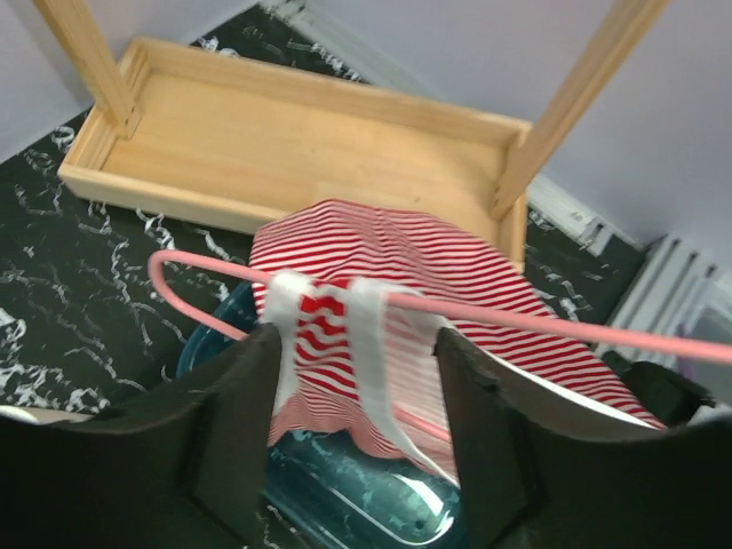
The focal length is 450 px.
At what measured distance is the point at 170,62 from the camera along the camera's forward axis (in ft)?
2.071

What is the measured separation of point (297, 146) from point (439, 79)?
270 millimetres

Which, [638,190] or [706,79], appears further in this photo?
[638,190]

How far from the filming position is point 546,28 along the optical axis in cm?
55.6

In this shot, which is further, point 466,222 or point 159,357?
point 466,222

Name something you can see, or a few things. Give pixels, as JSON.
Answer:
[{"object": "hanger", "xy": [572, 328]}]

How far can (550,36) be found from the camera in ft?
1.835

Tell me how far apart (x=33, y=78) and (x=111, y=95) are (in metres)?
0.101

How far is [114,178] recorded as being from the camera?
53.0 centimetres

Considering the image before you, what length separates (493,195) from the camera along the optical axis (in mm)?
635

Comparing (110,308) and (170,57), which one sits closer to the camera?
(110,308)

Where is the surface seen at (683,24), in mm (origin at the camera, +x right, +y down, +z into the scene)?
(330, -266, 462)

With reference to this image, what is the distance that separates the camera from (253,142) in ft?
2.050

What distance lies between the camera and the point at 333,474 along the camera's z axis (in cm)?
48.5

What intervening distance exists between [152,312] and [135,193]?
0.147 m

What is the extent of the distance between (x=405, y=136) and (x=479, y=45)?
163 mm

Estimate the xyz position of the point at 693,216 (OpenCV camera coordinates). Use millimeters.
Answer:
(447, -85, 604)

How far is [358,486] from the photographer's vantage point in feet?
1.586
